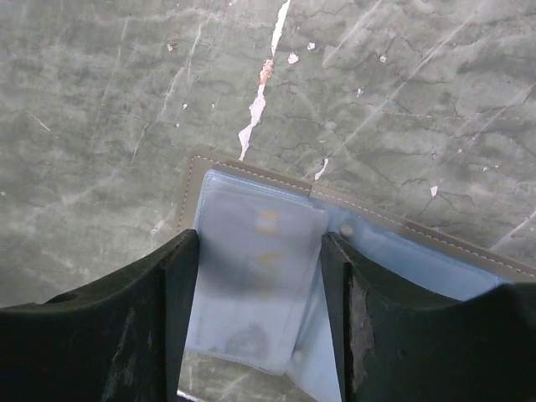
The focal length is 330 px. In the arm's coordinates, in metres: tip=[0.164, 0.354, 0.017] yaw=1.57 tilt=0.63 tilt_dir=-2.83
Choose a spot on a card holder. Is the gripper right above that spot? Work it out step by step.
Card holder: pixel (261, 232)
Going straight down, the gripper lands at: (267, 235)
Error right in the image ≈ -0.003 m
Error up in the image ≈ 0.002 m
Image right, in the arm's axes = (cos(yaw), sin(yaw)) = (cos(1.57), sin(1.57)) = (0.001, 1.000)
Image up, in the arm's axes = (-sin(yaw), cos(yaw)) = (-1.000, 0.001)
Move = error right * image right + error up * image up = -0.003 * (0.001, 1.000) + 0.002 * (-1.000, 0.001) = (-0.002, -0.003) m
Target = tip + move = (0.164, 0.354) + (-0.002, -0.003) = (0.162, 0.351) m
Distance to move = sqrt((-0.002)^2 + (-0.003)^2) = 0.004 m
Lined up (within 0.02 m)? 0.004 < 0.02, so yes
